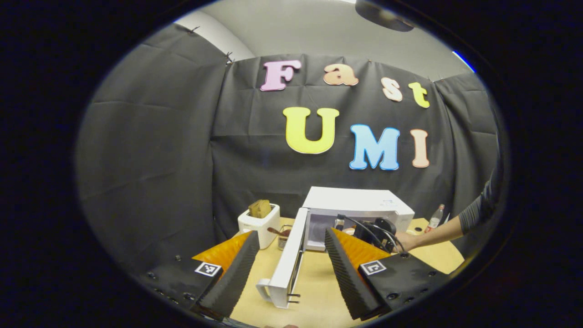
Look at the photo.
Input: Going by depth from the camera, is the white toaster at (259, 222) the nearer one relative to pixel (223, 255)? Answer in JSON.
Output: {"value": false}
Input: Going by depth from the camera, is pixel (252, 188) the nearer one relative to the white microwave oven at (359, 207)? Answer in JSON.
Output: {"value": false}
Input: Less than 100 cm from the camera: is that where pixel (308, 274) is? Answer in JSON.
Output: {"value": true}
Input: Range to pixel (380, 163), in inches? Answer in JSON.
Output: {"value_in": 32.5}
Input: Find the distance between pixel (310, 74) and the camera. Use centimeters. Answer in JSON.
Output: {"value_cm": 86.4}
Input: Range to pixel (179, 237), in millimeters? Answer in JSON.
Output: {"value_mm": 574}
